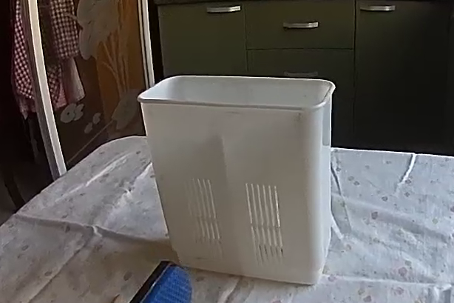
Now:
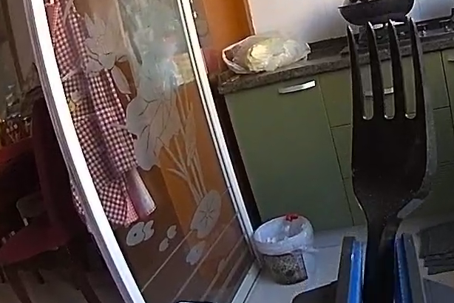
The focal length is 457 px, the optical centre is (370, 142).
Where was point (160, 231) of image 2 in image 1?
[87, 115]
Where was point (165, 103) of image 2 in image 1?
[109, 3]
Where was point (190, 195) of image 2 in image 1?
[115, 89]
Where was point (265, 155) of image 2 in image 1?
[184, 65]
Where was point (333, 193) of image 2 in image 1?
hidden
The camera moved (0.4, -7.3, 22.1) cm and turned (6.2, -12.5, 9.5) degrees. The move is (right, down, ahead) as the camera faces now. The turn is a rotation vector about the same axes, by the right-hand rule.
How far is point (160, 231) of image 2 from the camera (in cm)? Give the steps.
Match in image 1: (87, 115)
Lens distortion: too large to triangulate
Depth ~ 123.7 cm
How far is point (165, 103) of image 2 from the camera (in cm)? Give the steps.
Match in image 1: (109, 3)
Lens distortion: too large to triangulate
Depth ~ 139.4 cm
